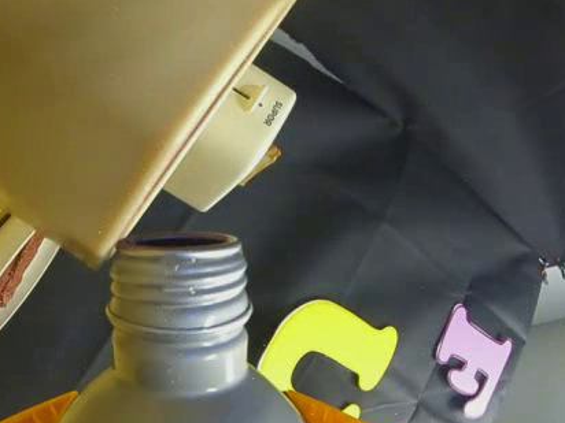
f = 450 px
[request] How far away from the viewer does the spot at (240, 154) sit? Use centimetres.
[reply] 42.9 cm
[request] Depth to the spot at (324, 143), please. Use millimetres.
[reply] 983 mm
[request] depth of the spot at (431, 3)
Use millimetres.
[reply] 848 mm
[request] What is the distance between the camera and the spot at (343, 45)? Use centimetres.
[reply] 97.8 cm
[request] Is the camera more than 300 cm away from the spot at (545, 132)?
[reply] No
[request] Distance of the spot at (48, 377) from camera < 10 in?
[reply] No
